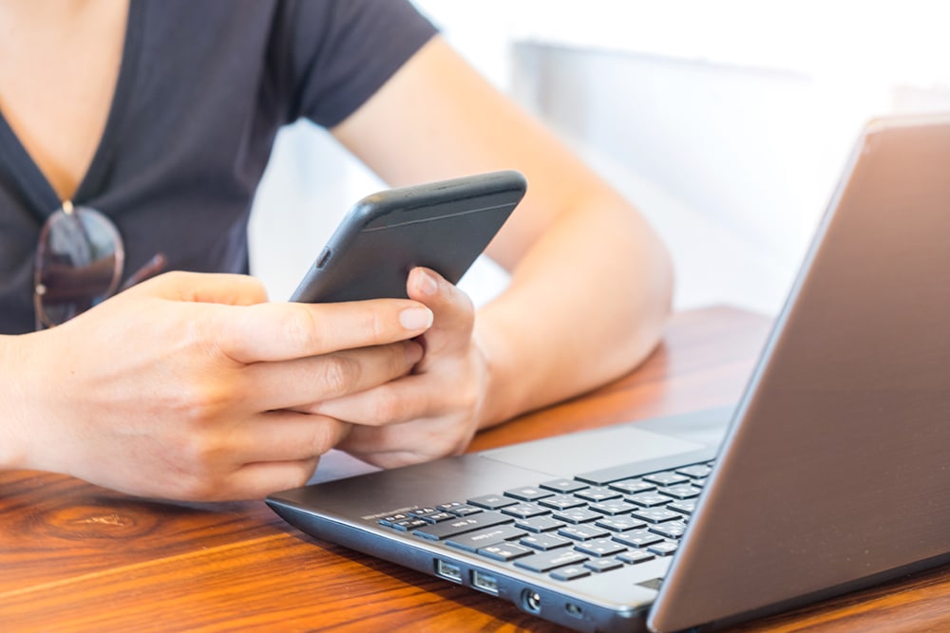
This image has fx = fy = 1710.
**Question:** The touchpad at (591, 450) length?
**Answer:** That's around 11.6 cm.

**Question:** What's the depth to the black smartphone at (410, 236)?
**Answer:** Looks like 78.2 cm.

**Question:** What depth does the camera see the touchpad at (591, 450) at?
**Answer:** Looks like 89.3 cm.

